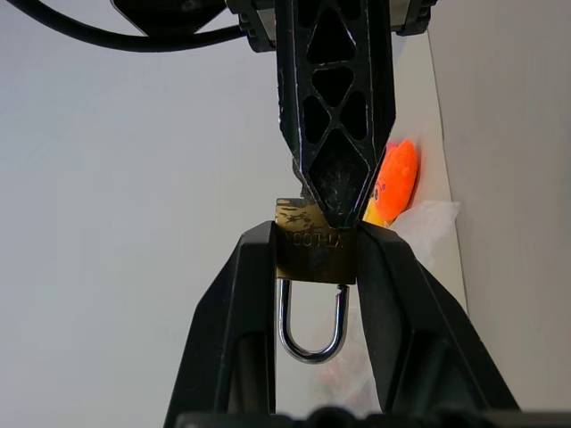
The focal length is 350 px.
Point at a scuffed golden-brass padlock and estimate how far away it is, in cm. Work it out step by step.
Location: (316, 253)
Edges: (315, 203), (315, 281)
Apparent span = 281 − 203 = 78 px
Physical span ≈ 2.2 cm
Distance = focal length × physical span ÷ apparent span = 350 × 2.2 ÷ 78 = 9.9 cm
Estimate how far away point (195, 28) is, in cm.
14.0
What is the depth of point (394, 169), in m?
0.449
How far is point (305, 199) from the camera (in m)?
0.091
